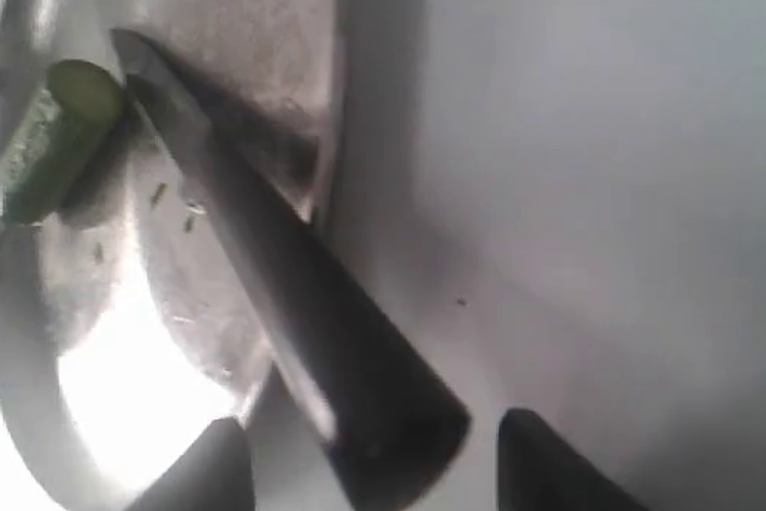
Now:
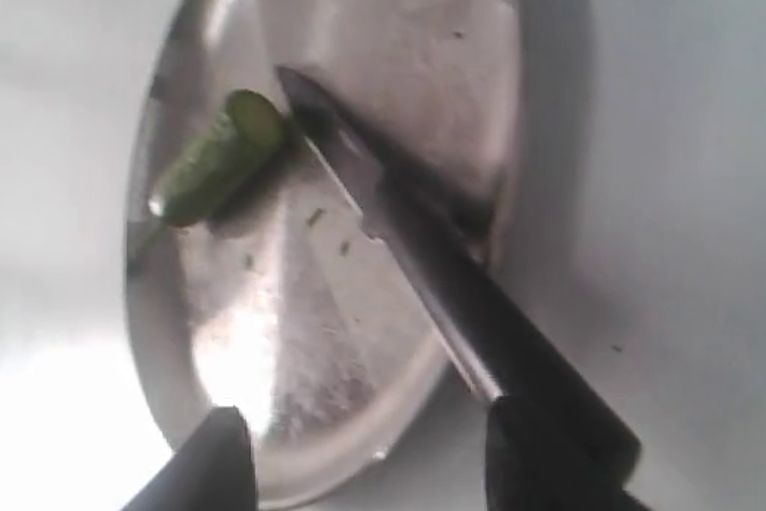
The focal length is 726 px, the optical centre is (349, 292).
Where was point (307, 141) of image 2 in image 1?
[139, 107]
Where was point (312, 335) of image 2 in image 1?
[164, 327]
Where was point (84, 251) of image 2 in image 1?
out of view
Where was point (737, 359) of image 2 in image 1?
[589, 293]
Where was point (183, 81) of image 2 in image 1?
[19, 61]
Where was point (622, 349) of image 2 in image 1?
[471, 299]
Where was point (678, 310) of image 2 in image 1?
[524, 245]
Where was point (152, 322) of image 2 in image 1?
[11, 334]
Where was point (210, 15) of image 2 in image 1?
out of view
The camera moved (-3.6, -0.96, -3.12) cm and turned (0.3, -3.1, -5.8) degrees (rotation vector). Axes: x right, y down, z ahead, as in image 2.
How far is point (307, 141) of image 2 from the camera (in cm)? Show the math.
Same point in image 1: (139, 107)
Lens distortion: small
Corrected for the turn = (139, 107) rotated by (-0.3, 3.1, 5.8) degrees = (200, 95)
Shift in x = 200 - 307 = -107 px
Pixels from centre = 200 - 349 = -149 px
Depth = (focal length * move right - pixels from centre * move ahead) / shift = (726 * (-3.6) - (-149) * (-3.12)) / (-107) = (-2613.6 - 464.88) / (-107) = -3078.48 / (-107) = 28.8 cm
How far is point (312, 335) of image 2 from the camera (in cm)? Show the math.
Same point in image 1: (164, 327)
Lens distortion: small
Corrected for the turn = (164, 327) rotated by (-0.3, 3.1, 5.8) degrees = (202, 314)
Shift in x = 202 - 312 = -110 px
Pixels from centre = 202 - 349 = -147 px
Depth = (focal length * move right - pixels from centre * move ahead) / shift = (726 * (-3.6) - (-147) * (-3.12)) / (-110) = (-2613.6 - 458.64) / (-110) = -3072.24 / (-110) = 27.9 cm
